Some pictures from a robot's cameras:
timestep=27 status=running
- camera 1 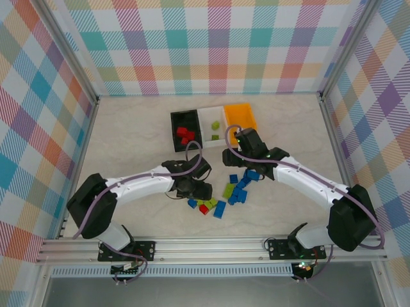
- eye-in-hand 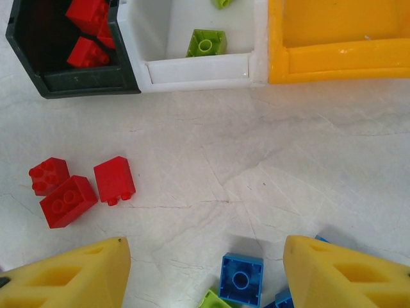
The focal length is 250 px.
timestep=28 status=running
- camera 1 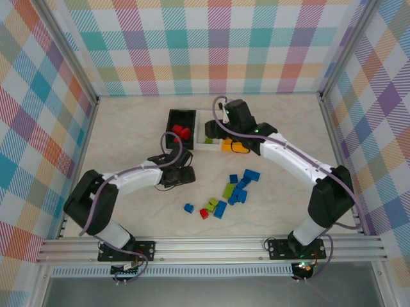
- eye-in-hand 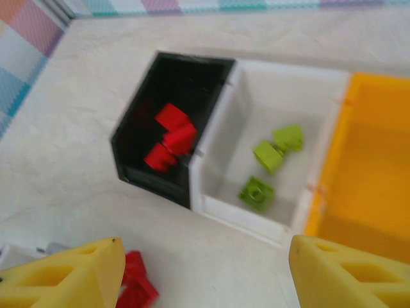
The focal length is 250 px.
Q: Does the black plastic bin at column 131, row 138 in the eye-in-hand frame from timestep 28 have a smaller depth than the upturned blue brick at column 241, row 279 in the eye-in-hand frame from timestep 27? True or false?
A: False
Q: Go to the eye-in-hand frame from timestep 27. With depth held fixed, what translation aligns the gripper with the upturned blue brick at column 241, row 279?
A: Right by 3.0 cm; down by 10.4 cm
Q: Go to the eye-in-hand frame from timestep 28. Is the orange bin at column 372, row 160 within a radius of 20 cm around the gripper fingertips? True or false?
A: False
